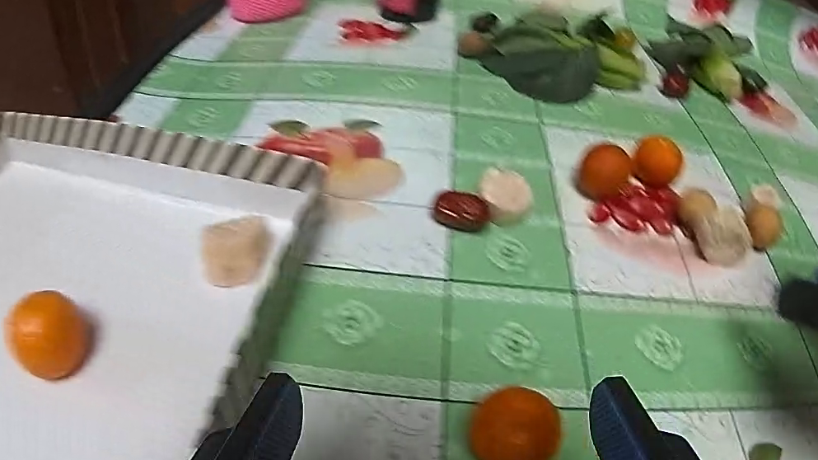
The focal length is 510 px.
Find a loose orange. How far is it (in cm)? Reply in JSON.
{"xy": [515, 433], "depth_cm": 15.5}
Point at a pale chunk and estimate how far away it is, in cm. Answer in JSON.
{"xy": [235, 251], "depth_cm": 19.9}
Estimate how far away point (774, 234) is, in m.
0.254
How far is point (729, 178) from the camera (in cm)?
31.5
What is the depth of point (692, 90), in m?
0.412
